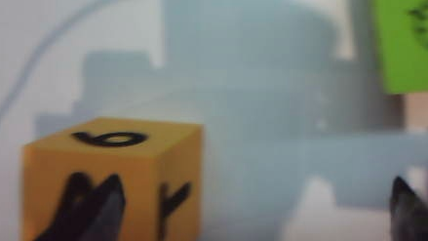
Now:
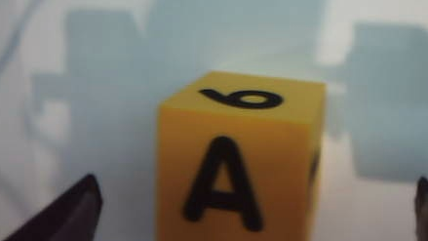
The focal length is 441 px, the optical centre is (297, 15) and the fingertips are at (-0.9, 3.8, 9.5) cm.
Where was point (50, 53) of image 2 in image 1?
out of view
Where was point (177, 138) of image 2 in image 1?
[40, 174]
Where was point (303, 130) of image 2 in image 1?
[147, 164]
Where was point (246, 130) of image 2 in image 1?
[98, 166]
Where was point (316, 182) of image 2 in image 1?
[184, 214]
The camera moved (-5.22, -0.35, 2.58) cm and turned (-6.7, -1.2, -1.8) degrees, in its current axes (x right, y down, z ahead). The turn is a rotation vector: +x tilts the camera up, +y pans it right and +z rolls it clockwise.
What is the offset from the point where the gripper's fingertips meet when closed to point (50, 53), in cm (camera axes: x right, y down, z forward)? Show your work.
Match in image 1: out of view, so can't triangulate
Depth ≈ 20.5 cm
Right of the camera = (x − centre x) × depth ÷ focal length = (50 − 297) × 20.5 ÷ 441 = -11.5 cm
Down from the camera = (y − centre y) × depth ÷ focal length = (53 − 15) × 20.5 ÷ 441 = 1.8 cm
From the fingertips = (right, down, depth) − fingertips = (-11.5, 1.8, 20.5) − (-0.9, 3.8, 9.5) = (-10.6, -2.0, 11.0) cm
Between the fingers? no
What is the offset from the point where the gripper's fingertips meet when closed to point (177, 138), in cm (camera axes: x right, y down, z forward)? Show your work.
Match in image 1: (40, 174)
Lens distortion: small
Without the rotation = (40, 174) rotated by (6.7, 1.2, 1.8) degrees = (57, 109)
Disparity in x = 57 − 177 = -120 px
Pixels from centre = 57 − 297 = -240 px
Depth = (focal length × move right − pixels from centre × move ahead) ÷ disparity = (441 × (-5.22) − (-240) × 2.58) ÷ (-120) = (-2302.02 − (-619.2)) ÷ (-120) = -1682.82 ÷ (-120) = 14.0 cm
Right of the camera = (x − centre x) × depth ÷ focal length = (177 − 297) × 14.0 ÷ 441 = -3.8 cm
Down from the camera = (y − centre y) × depth ÷ focal length = (138 − 15) × 14.0 ÷ 441 = 3.9 cm
From the fingertips = (right, down, depth) − fingertips = (-3.8, 3.9, 14.0) − (-0.9, 3.8, 9.5) = (-2.9, 0.1, 4.5) cm
Between the fingers? no
